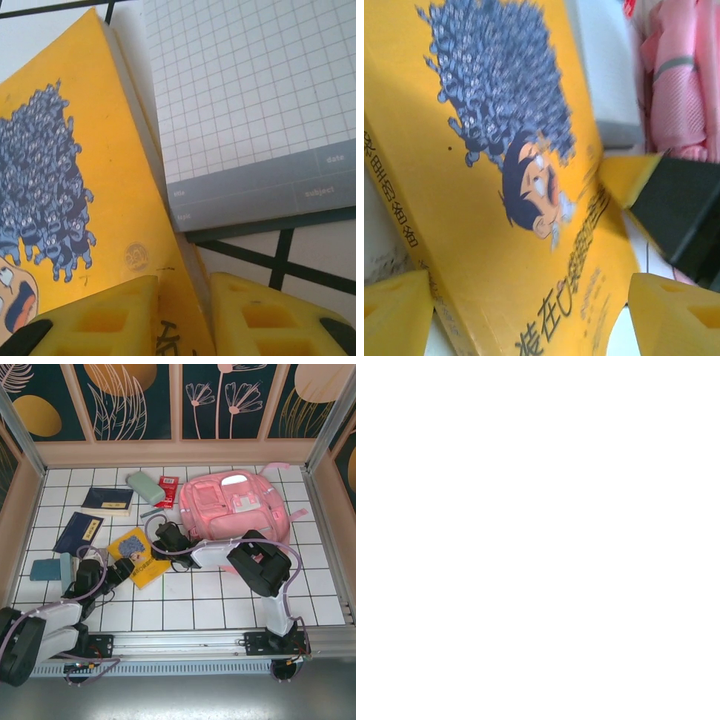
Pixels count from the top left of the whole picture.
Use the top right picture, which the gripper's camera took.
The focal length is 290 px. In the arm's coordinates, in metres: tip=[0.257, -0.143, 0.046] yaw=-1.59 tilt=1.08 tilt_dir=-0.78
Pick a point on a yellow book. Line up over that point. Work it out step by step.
Yellow book: pixel (478, 244)
Spot straight below the gripper: (496, 282)
Gap right in the image ≈ -0.008 m
Gap up in the image ≈ 0.013 m
Image right, in the arm's axes = (cos(yaw), sin(yaw)) = (cos(-1.59), sin(-1.59)) = (-0.019, -1.000)
Image up, in the arm's axes = (-sin(yaw), cos(yaw)) = (1.000, -0.019)
Move = gap right × image right + gap up × image up = -0.008 × (-0.019, -1.000) + 0.013 × (1.000, -0.019) = (0.013, 0.008) m
New position = tip + move = (0.257, -0.143) + (0.013, 0.008) = (0.270, -0.135) m
Length of the move = √(0.013² + 0.008²) = 0.015 m
Lined up already (within 0.02 m)? 0.015 < 0.02, so yes
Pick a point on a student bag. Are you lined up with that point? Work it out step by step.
Student bag: pixel (686, 81)
Spot straight below the gripper: (496, 282)
Gap right in the image ≈ 0.219 m
Gap up in the image ≈ 0.170 m
Image right, in the arm's axes = (cos(yaw), sin(yaw)) = (cos(-1.59), sin(-1.59)) = (-0.019, -1.000)
Image up, in the arm's axes = (-sin(yaw), cos(yaw)) = (1.000, -0.019)
Move = gap right × image right + gap up × image up = 0.219 × (-0.019, -1.000) + 0.170 × (1.000, -0.019) = (0.166, -0.222) m
New position = tip + move = (0.257, -0.143) + (0.166, -0.222) = (0.423, -0.365) m
Length of the move = √(0.166² + (-0.222)²) = 0.277 m
Lined up (within 0.02 m)? 0.277 ≥ 0.02, so no
